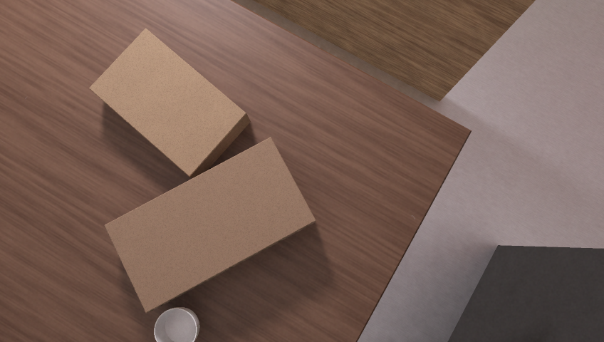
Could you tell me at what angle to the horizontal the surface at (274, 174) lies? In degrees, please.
About 0 degrees.
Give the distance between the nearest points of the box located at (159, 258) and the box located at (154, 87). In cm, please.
About 0.4 cm.
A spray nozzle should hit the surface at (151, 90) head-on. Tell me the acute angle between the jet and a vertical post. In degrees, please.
About 0 degrees.
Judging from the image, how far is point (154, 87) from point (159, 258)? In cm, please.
About 19.3 cm.
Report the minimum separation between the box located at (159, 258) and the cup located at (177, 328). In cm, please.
About 0.8 cm.
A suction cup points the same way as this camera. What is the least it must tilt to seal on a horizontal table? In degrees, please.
About 8 degrees.
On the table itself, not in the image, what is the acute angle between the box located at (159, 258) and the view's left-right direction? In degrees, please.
About 28 degrees.
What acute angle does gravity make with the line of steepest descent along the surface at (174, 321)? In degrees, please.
About 90 degrees.
